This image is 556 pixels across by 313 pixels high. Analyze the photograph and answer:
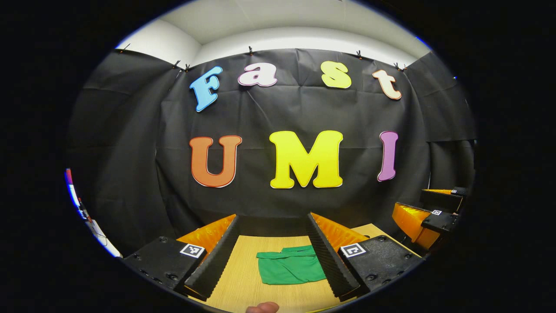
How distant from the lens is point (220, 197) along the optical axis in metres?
0.556

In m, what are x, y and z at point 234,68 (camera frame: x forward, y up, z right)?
(0.554, 0.533, -0.218)

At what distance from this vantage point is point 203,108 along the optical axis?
0.551 metres

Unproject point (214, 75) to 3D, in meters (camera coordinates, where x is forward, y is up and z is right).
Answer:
(0.556, 0.496, -0.327)

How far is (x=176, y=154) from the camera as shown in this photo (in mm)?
546

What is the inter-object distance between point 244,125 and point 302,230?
23.77 inches

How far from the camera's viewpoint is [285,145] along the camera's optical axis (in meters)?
0.534

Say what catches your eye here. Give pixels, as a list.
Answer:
- light wooden table [243, 269]
- black cloth booth wall [130, 152]
- folded green fabric shirt [290, 266]

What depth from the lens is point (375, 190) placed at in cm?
55.0

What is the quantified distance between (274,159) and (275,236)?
43.5cm

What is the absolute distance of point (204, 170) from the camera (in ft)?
1.787

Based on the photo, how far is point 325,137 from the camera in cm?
53.0

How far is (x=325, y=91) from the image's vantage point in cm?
51.7

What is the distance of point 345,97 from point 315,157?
35.2cm

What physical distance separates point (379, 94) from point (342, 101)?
0.241 m
